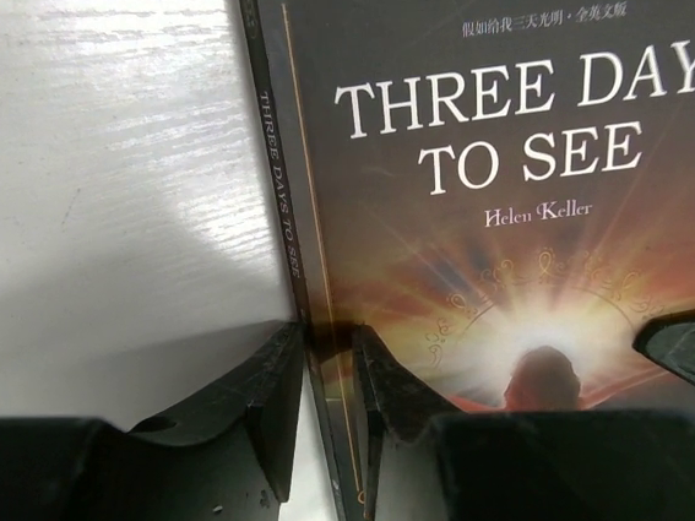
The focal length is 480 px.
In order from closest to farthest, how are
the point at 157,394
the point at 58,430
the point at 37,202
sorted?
1. the point at 58,430
2. the point at 37,202
3. the point at 157,394

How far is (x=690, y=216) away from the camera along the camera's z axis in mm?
146

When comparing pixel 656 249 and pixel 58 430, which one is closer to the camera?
pixel 58 430

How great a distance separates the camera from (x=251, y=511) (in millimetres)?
69

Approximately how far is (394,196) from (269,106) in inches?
1.60

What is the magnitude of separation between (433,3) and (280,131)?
0.05m

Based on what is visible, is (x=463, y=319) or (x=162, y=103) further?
(x=463, y=319)

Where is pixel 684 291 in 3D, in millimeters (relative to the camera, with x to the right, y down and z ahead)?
(110, 10, 154)

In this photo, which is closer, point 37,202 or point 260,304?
point 37,202

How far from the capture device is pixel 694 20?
5.03 inches

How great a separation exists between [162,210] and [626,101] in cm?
12.7

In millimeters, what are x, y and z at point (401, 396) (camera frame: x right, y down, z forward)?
(10, 25, 87)

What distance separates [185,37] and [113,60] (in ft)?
0.06

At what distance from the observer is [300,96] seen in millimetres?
121

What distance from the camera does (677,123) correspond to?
136 mm

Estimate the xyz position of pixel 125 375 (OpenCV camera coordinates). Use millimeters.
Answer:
(-56, 29, 120)

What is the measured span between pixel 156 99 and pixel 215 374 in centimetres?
7.4

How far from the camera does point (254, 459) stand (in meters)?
0.07

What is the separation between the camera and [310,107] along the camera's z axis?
0.12m

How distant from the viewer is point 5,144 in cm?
9.3

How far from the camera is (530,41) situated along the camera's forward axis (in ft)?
0.41

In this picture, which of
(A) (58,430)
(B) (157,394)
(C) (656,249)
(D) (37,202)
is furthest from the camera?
(C) (656,249)
